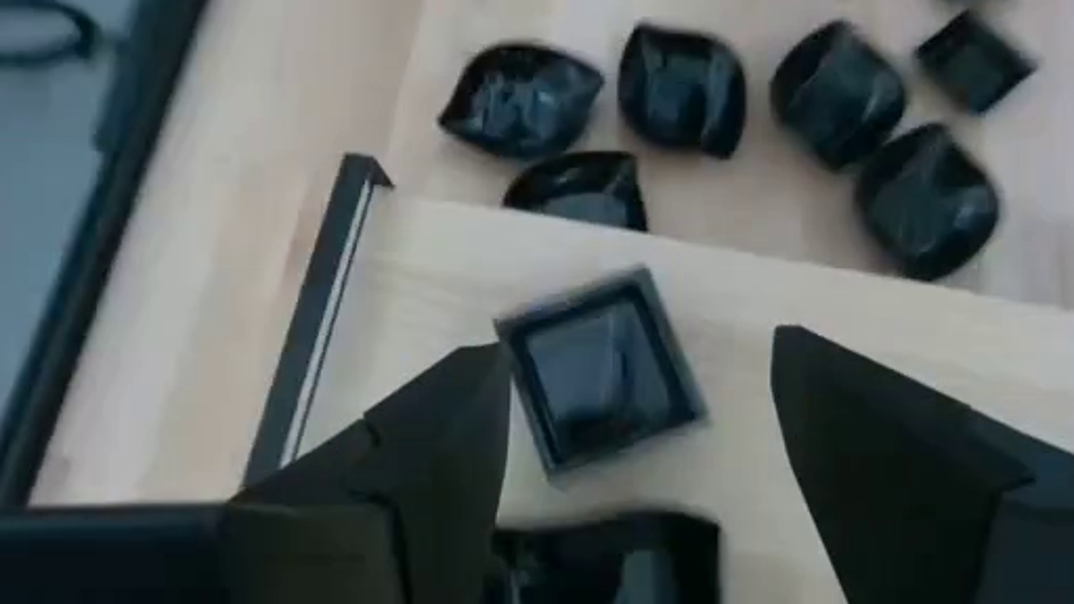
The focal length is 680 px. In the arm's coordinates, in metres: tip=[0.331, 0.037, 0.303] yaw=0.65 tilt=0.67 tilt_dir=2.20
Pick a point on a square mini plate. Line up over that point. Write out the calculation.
Square mini plate: pixel (598, 370)
Where the gripper would land: (598, 412)
Offset right in the picture: about 0.000 m
Offset up in the picture: about 0.015 m
Picture right, in the arm's axes = (cos(yaw), sin(yaw)) = (cos(0.65), sin(0.65)) = (0.796, 0.605)
Picture up, in the arm's axes = (-sin(yaw), cos(yaw)) = (-0.605, 0.796)
Move = offset right * picture right + offset up * picture up = 0.000 * (0.796, 0.605) + 0.015 * (-0.605, 0.796) = (-0.009, 0.012) m
New position = tip + move = (0.331, 0.037) + (-0.009, 0.012) = (0.322, 0.049) m
Length of the move = sqrt((-0.009)^2 + 0.012^2) = 0.015 m
Lined up to begin with (within 0.02 m)? 0.015 < 0.02, so yes
